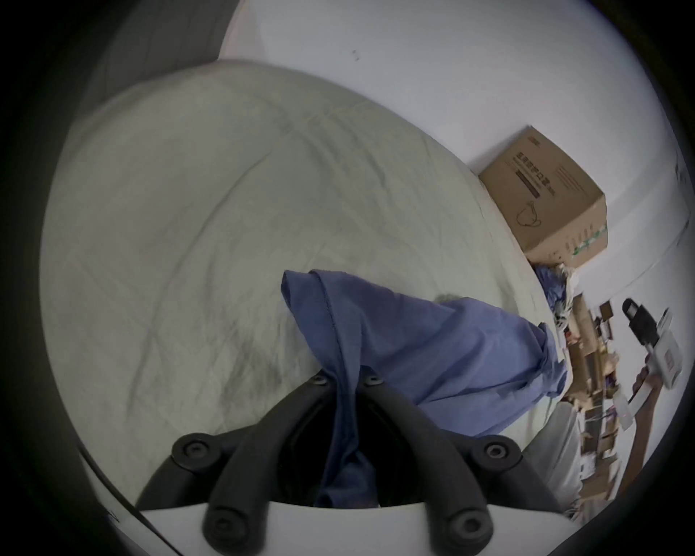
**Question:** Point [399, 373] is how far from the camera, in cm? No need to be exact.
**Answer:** 14 cm.

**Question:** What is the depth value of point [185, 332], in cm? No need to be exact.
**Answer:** 9 cm.

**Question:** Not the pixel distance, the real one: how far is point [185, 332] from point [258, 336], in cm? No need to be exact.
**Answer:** 5 cm.

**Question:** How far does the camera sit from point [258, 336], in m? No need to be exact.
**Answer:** 0.12 m.

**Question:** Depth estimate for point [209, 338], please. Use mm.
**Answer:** 101 mm.

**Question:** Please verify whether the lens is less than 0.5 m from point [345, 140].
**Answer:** Yep.

